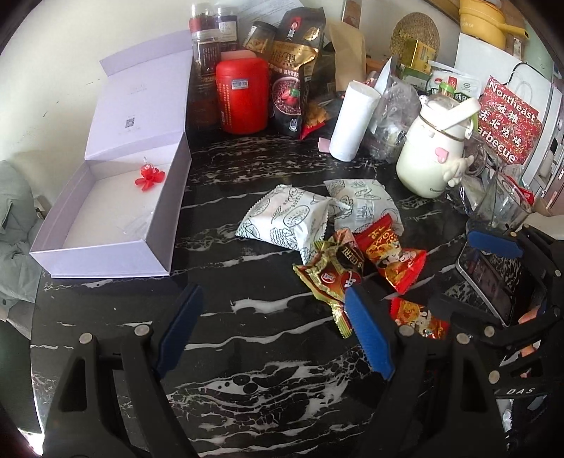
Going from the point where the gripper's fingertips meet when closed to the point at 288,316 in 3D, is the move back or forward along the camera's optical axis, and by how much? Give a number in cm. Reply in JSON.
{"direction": "forward", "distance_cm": 5.7}

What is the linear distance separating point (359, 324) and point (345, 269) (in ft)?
0.22

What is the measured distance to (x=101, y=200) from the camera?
0.934 feet

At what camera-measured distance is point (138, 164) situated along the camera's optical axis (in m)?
0.33

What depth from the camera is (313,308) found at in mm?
192

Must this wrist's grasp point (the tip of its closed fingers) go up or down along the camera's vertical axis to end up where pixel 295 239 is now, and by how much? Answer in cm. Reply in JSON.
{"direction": "up", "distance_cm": 2.2}

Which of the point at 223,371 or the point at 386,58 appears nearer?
the point at 223,371

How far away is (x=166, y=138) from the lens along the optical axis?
309mm

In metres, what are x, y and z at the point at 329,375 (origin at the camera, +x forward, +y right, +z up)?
(0.149, 0.046, -0.128)

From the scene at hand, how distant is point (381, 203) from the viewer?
22.2 cm

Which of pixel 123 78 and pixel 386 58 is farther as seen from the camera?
pixel 386 58

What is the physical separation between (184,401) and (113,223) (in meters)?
0.25

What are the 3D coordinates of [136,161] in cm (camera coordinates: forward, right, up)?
(32.3, -25.3, 11.8)

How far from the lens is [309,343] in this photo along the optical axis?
17.0 cm

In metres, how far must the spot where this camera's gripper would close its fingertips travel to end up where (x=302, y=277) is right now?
0.04

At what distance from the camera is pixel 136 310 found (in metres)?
0.18

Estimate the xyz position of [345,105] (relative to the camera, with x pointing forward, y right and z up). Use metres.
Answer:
(0.286, 0.108, 0.186)

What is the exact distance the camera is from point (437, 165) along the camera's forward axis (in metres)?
0.23

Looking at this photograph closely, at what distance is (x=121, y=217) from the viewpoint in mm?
259

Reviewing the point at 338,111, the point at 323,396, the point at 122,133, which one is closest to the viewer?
the point at 323,396

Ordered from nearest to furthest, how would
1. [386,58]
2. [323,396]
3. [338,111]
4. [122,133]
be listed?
[323,396] < [122,133] < [338,111] < [386,58]

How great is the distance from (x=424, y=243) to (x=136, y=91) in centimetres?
56.1

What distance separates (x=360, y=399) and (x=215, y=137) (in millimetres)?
476

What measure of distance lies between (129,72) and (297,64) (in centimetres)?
36.7

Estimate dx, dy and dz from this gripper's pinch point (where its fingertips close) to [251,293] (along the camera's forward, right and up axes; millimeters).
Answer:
(71, -23, -31)

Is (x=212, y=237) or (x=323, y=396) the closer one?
(x=323, y=396)

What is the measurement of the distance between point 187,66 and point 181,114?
128mm
